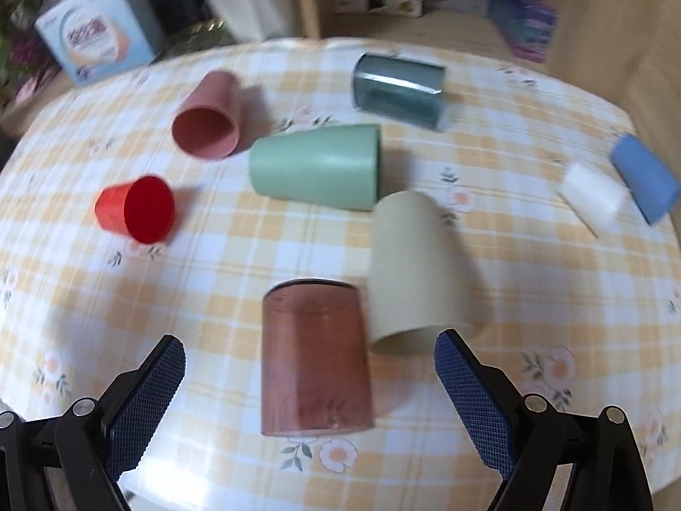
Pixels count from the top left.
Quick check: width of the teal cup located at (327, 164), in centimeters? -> 6 cm.
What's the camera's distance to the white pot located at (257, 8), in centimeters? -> 37 cm.
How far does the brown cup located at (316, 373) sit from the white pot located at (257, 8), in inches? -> 19 in.
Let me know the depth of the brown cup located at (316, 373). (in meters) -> 0.17 m.
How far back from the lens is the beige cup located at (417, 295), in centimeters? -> 17 cm.
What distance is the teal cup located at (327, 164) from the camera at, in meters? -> 0.24 m.
